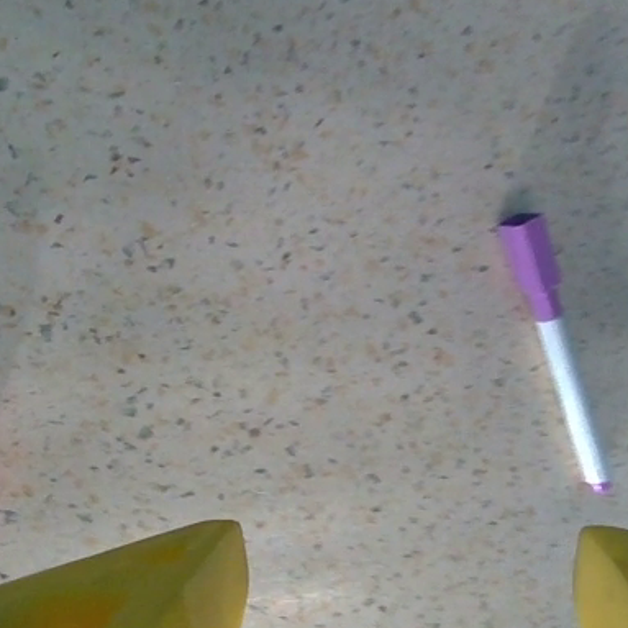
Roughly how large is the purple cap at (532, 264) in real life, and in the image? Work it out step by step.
Physical size ≈ 3.5 cm
Endpoints: (519, 215), (547, 320)
Apparent size = √((547 - 519)² + (320 - 215)²) = 109 px
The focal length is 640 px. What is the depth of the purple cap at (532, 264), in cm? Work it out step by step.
Depth = focal length · physical size / apparent size = 640 · 3.5 / 109 = 20.6 cm
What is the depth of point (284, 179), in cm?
17.3
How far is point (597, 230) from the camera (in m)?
0.224
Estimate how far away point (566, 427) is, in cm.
23.2
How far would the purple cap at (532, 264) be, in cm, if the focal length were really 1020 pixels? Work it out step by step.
Depth = focal length · physical size / apparent size = 1020 · 3.5 / 109 = 32.8 cm
